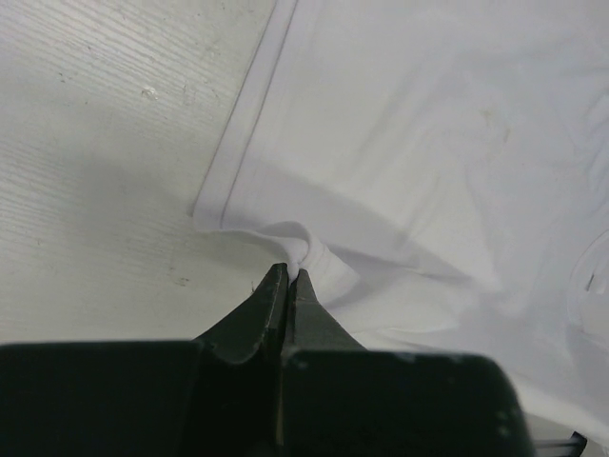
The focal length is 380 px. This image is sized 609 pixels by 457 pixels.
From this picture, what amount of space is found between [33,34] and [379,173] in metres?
0.23

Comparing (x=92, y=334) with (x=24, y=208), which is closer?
(x=24, y=208)

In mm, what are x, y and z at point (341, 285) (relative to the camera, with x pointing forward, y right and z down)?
(314, 32, 44)

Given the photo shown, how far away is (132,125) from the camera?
208mm

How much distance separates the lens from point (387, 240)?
0.32 meters

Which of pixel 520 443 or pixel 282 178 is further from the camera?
pixel 282 178

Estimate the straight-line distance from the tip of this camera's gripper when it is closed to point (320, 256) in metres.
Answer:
0.14

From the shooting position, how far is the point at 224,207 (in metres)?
0.25

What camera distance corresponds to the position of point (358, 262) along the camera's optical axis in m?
0.32

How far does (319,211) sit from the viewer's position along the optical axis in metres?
0.28

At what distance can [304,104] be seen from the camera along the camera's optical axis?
0.821 feet

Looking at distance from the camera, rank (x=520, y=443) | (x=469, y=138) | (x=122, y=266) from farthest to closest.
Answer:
(x=469, y=138) → (x=122, y=266) → (x=520, y=443)

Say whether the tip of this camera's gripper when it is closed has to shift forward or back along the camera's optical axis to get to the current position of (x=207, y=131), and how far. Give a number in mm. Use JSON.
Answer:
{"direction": "forward", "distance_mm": 79}

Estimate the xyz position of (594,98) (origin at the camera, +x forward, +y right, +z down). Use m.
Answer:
(0.392, 0.309, -0.142)

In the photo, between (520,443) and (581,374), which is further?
(581,374)

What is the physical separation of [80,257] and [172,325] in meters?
0.08

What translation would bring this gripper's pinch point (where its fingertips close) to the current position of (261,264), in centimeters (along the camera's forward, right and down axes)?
(12.5, -2.5, 0.6)

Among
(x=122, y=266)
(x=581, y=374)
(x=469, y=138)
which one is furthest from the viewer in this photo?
(x=581, y=374)

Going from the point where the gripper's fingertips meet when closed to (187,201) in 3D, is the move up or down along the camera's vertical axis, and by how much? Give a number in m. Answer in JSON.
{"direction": "up", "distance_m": 0.037}

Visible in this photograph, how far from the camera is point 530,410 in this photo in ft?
1.62

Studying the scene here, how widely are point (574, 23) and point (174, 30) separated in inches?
14.07

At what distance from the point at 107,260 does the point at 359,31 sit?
0.722 ft

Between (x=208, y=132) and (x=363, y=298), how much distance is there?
0.619 feet

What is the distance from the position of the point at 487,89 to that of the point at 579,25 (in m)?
0.12

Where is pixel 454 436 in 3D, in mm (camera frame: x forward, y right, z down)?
(29, 12, 16)

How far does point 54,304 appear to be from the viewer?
0.721ft

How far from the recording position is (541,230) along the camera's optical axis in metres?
0.43
